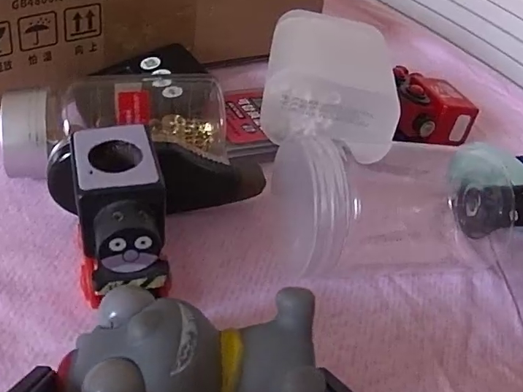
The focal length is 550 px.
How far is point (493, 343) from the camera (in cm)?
18.9
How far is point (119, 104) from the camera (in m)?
0.210
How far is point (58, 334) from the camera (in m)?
0.182
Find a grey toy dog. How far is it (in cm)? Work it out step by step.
Location: (153, 385)
Edges: (61, 386), (324, 390)
Span in pixels = √((324 - 61)² + (390 - 386)²) = 263 px
Real span ≈ 6.2 cm
Depth = focal length × real span / span in pixels = 550 × 6.2 / 263 = 13.0 cm
